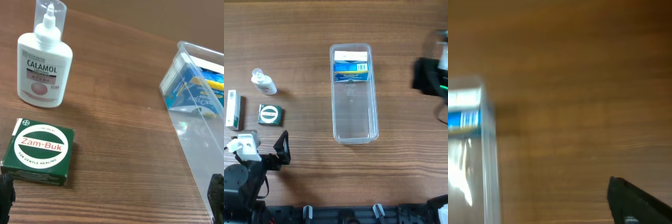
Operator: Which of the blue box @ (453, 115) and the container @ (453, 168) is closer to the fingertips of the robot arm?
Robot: Closest is the blue box.
